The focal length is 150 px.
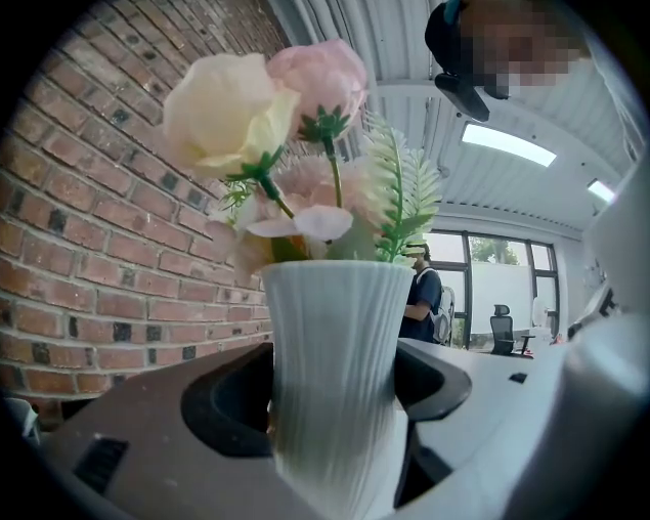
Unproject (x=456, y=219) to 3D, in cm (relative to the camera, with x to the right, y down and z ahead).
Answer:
(230.4, -72.2, 220.2)

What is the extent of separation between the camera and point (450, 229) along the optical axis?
93.83 inches

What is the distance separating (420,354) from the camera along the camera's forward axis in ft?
0.194

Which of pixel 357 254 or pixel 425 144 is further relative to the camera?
pixel 425 144

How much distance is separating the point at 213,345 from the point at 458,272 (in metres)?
3.207

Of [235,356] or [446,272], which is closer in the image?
[235,356]

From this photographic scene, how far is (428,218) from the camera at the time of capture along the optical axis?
7.2 centimetres

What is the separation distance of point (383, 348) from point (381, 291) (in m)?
0.027

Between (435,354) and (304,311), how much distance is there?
2.55 inches

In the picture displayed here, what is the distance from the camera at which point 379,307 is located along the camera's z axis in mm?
57

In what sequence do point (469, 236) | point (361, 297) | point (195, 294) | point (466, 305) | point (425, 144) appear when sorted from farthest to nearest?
point (469, 236) > point (466, 305) > point (425, 144) > point (195, 294) > point (361, 297)

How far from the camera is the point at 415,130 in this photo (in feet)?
3.989

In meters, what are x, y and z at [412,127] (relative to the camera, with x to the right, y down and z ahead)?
(0.901, -1.388, 1.194)

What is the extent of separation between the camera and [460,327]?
6.421 feet

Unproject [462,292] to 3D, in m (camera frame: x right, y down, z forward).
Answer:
(2.333, 0.543, 2.090)

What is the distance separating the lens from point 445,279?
2232 millimetres

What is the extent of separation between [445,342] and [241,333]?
3.802ft

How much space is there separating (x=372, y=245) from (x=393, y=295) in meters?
0.023

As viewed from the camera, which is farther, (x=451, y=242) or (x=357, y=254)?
(x=451, y=242)

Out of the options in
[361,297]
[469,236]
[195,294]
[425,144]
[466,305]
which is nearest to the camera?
[361,297]

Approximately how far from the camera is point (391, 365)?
6.4 cm

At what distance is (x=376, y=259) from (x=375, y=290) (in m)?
0.016

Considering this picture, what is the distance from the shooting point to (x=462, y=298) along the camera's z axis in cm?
206.5
